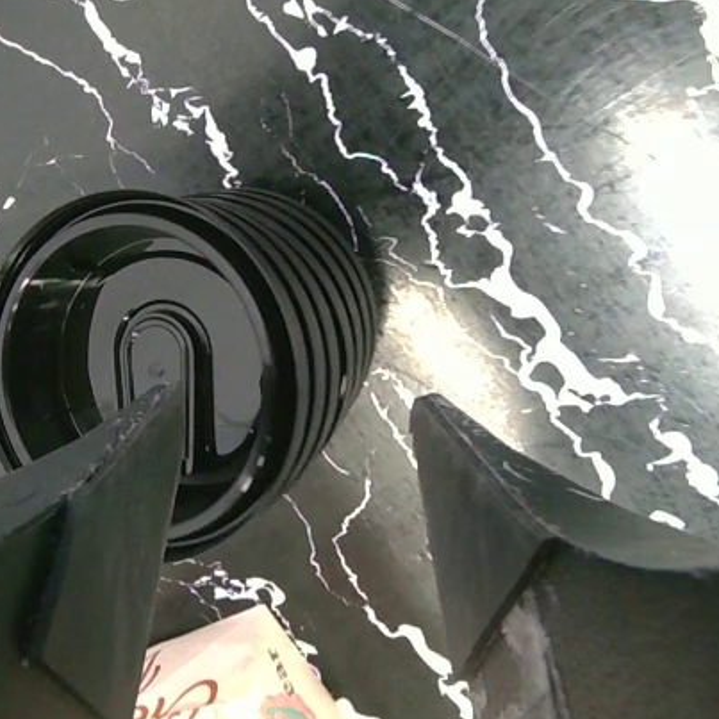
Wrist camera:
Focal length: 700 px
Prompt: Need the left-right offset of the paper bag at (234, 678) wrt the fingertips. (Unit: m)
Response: left 0.025 m

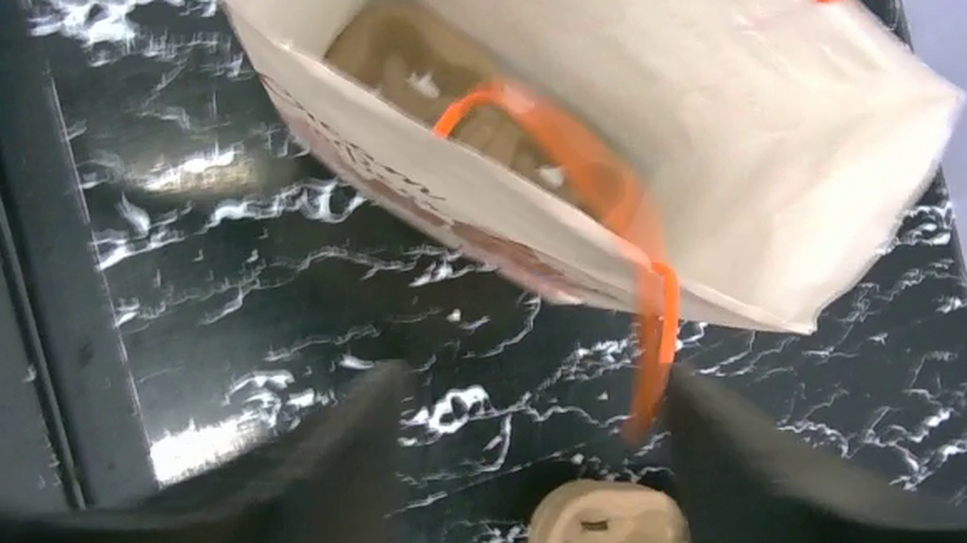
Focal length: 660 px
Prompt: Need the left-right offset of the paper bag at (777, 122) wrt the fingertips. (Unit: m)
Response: right 0.109 m

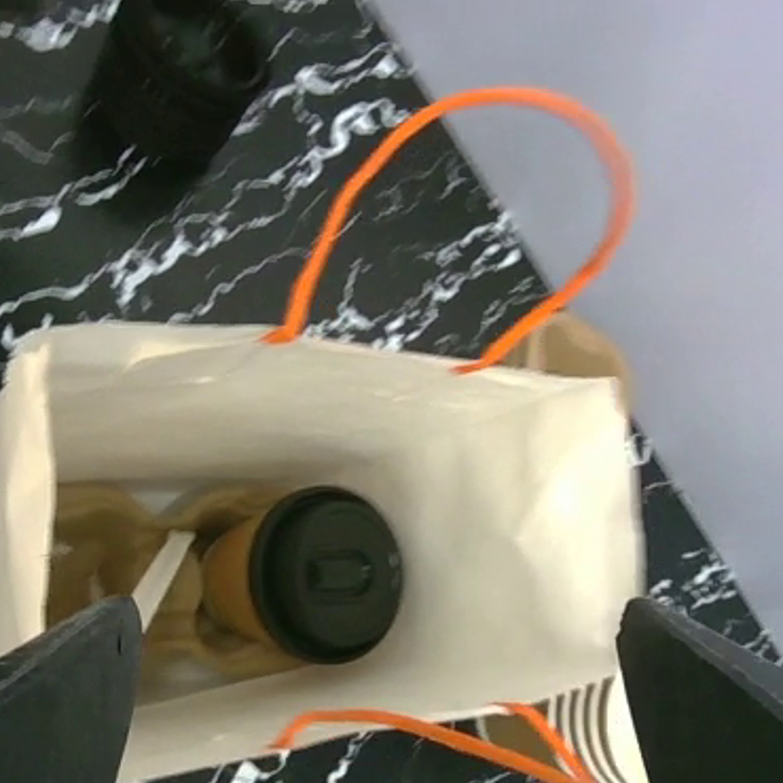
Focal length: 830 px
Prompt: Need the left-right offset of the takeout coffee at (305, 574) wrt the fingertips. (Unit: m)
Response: left 0.036 m

